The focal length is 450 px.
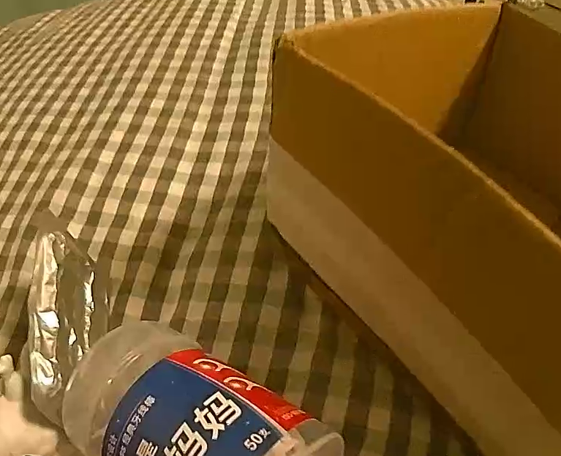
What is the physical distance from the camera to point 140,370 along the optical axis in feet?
0.44

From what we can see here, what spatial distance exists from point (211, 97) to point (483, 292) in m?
0.26

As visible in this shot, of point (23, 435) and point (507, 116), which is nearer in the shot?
point (23, 435)

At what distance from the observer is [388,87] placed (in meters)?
0.21

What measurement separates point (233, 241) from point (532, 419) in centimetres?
16.5

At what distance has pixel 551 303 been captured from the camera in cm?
10.0

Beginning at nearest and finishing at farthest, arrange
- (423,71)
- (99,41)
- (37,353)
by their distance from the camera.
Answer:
1. (37,353)
2. (423,71)
3. (99,41)

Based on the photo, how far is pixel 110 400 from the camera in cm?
12.8

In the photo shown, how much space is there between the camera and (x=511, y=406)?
0.12 metres

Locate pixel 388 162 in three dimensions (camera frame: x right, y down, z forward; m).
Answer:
(0.032, -0.020, 0.131)

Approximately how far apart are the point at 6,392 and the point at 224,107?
0.24 meters

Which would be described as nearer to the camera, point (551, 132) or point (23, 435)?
point (23, 435)

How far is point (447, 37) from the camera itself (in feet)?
0.70

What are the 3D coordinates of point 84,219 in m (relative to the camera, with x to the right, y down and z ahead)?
(-0.115, -0.009, 0.252)

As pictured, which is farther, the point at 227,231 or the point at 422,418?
the point at 227,231

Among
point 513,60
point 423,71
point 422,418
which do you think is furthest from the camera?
point 513,60

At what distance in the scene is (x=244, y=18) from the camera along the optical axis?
416mm

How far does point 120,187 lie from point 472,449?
23.8 centimetres

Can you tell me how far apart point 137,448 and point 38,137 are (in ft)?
0.91

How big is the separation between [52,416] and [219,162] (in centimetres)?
18.4

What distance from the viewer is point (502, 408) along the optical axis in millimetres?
125

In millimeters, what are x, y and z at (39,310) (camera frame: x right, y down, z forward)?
(-91, 28, 151)

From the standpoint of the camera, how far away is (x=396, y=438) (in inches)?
6.22
